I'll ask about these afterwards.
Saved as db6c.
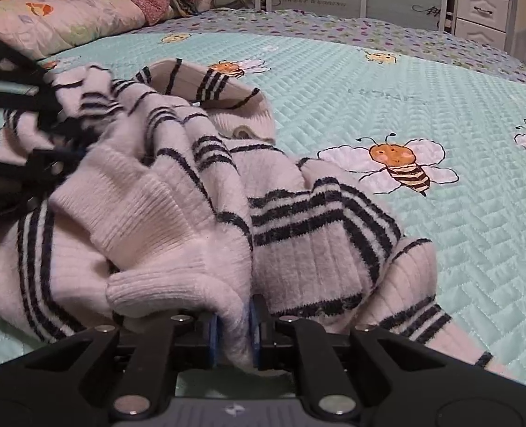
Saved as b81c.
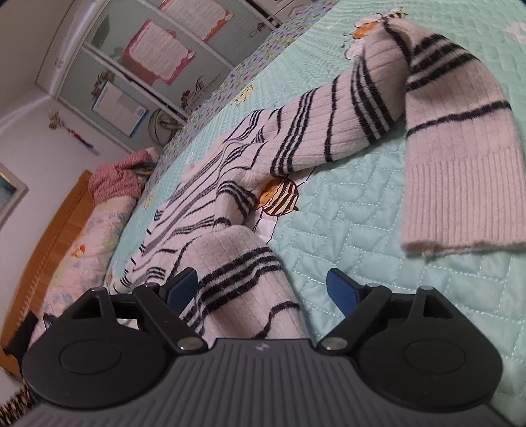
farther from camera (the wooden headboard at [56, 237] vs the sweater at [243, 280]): wooden headboard
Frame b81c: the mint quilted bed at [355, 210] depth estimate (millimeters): 153
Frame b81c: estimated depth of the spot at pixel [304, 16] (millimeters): 815
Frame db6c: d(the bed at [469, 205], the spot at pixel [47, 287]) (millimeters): 307
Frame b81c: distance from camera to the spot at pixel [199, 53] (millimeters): 1844
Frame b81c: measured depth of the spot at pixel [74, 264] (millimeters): 878
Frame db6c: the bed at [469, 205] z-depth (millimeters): 263
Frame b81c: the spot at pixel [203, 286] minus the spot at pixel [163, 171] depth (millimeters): -917
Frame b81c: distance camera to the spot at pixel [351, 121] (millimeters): 169
